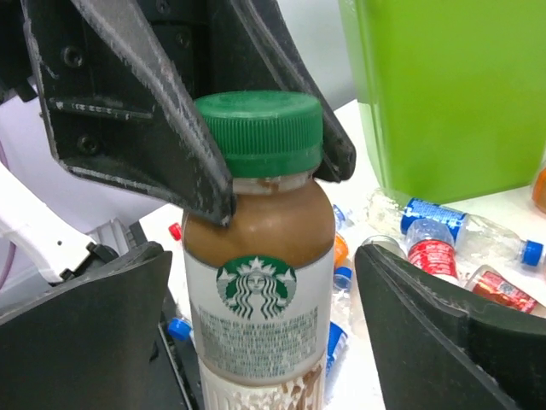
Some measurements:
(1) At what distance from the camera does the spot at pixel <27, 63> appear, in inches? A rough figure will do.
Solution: 9 in
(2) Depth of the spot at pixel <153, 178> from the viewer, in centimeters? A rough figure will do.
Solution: 12 cm
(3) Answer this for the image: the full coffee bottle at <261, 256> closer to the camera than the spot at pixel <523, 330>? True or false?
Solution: false
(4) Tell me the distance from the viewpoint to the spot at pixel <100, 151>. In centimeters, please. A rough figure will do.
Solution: 14 cm
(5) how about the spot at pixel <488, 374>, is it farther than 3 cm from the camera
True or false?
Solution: true
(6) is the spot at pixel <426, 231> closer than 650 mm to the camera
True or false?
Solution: true
